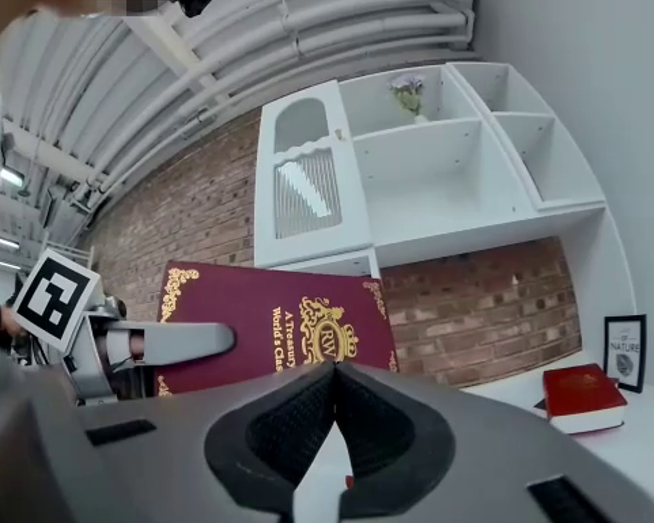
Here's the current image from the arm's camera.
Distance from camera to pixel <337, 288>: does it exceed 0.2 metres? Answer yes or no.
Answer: yes
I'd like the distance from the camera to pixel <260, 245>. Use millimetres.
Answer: about 519 millimetres
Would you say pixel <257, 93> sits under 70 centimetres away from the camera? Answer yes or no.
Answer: no
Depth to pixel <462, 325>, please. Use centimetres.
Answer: about 59.7 centimetres
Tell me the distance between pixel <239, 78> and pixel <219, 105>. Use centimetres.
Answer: about 26.8 centimetres
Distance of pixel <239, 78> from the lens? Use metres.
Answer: about 0.951 metres
